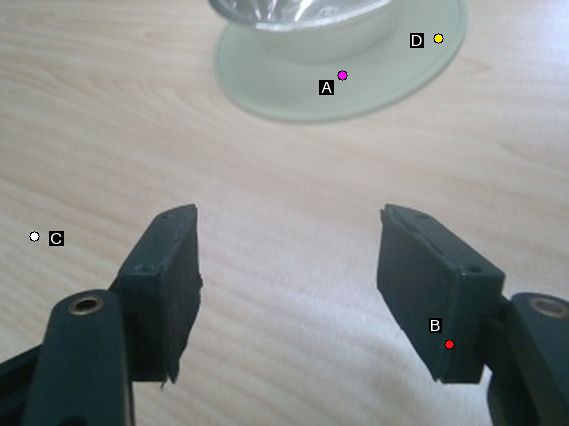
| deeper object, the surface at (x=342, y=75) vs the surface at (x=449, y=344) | The surface at (x=342, y=75). |
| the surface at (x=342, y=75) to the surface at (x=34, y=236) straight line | 208 millimetres. |
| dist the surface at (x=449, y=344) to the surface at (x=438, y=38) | 202 millimetres. |
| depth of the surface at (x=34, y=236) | 222 millimetres. |
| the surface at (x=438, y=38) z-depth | 225 millimetres. |
